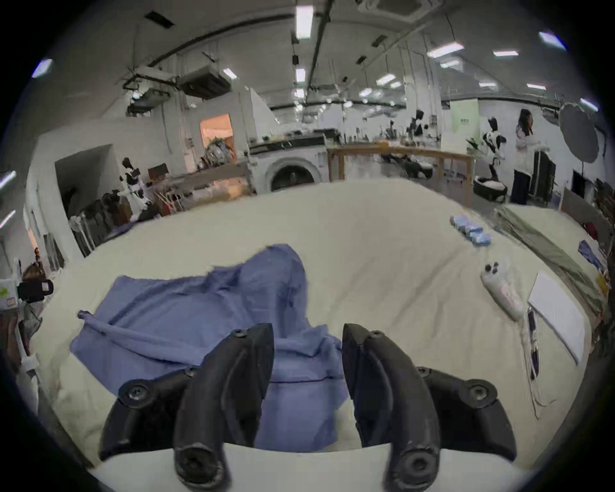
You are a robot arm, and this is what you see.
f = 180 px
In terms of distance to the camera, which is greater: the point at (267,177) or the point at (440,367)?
The point at (267,177)

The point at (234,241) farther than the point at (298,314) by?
25.6 cm

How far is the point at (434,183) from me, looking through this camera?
309.3 cm

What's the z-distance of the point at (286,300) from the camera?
25.3 cm

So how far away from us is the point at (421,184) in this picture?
306.9 cm

